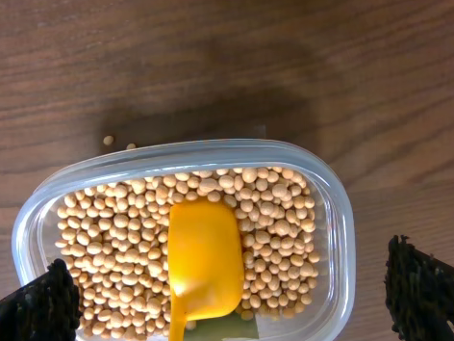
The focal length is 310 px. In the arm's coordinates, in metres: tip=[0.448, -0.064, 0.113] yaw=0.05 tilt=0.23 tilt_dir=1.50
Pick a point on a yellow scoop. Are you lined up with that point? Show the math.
Yellow scoop: at (206, 263)
Spot straight below the gripper: (216, 214)
Gap right in the picture ~ -0.005 m
Gap up in the picture ~ -0.022 m
Picture right, in the arm's axes = (cos(yaw), sin(yaw)) = (cos(0.05), sin(0.05)) = (0.999, 0.050)
Picture up, in the arm's axes = (-sin(yaw), cos(yaw)) = (-0.050, 0.999)
Move = gap right * picture right + gap up * picture up = -0.005 * (0.999, 0.050) + (-0.022) * (-0.050, 0.999) = (-0.004, -0.022) m
Goal = tip + move = (0.448, -0.064) + (-0.004, -0.022) = (0.444, -0.086) m
Length of the move = sqrt((-0.004)**2 + (-0.022)**2) = 0.022 m
Lined up (within 0.02 m)? 0.022 >= 0.02, so no
